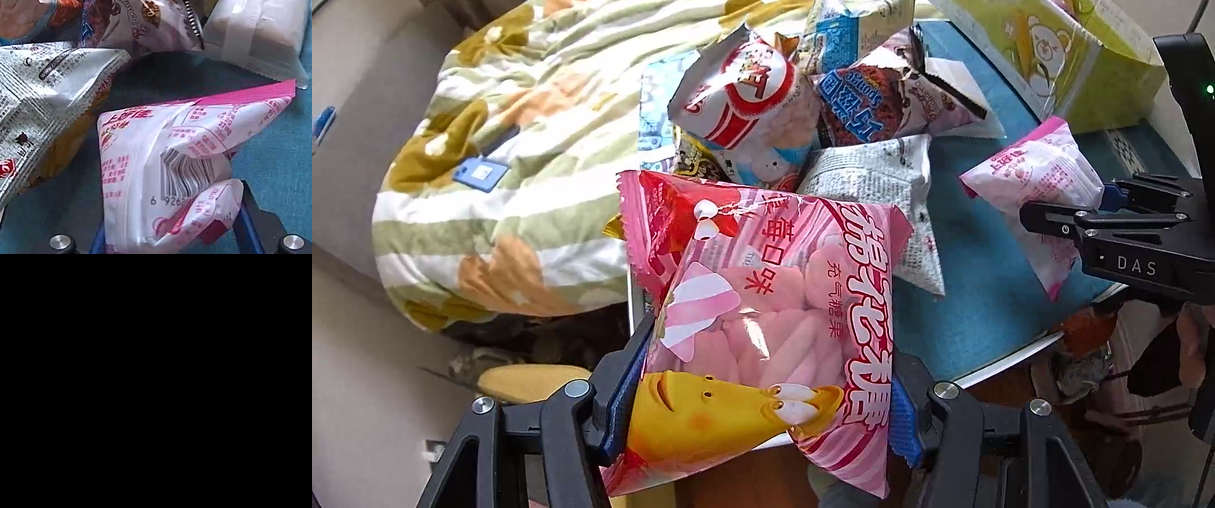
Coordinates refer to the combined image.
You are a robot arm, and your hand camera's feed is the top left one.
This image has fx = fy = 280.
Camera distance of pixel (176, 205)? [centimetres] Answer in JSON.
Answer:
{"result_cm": 8.4}
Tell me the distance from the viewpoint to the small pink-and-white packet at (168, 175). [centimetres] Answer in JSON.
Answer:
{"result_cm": 8.4}
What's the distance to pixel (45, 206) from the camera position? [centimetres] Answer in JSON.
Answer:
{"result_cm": 16.7}
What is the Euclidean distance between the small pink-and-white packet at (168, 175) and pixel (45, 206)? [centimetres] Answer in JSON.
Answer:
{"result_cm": 11.8}
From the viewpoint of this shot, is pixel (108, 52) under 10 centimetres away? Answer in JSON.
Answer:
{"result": false}
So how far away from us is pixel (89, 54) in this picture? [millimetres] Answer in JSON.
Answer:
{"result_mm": 137}
